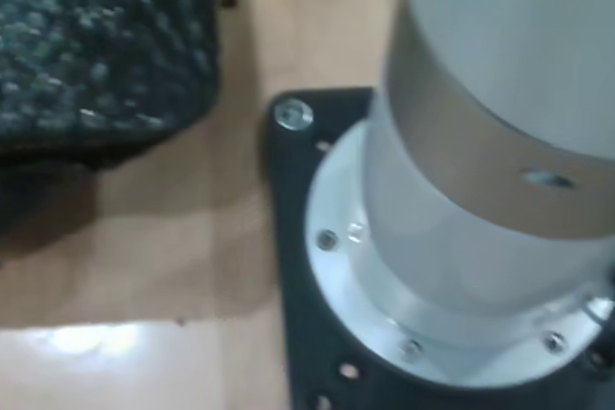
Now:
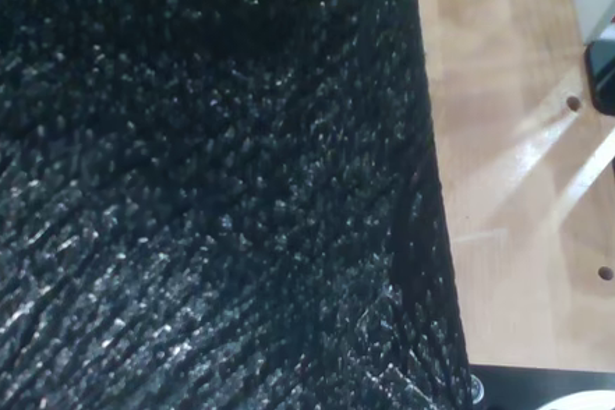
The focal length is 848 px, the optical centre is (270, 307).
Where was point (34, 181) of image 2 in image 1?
out of view
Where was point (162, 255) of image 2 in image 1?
out of view
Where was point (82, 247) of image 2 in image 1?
out of view
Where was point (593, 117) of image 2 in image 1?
out of view
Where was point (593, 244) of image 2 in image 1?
out of view
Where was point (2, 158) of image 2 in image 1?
out of view
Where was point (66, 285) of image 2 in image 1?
out of view
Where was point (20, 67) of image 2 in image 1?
out of view
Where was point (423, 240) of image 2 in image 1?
out of view
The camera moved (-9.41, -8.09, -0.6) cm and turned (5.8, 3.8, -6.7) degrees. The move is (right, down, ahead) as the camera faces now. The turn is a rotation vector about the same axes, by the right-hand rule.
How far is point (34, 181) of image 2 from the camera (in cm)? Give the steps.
Same point in image 1: out of view, so can't triangulate
Depth ≈ 28.9 cm
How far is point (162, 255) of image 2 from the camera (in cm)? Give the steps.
Same point in image 1: out of view, so can't triangulate
Depth ≈ 28.4 cm
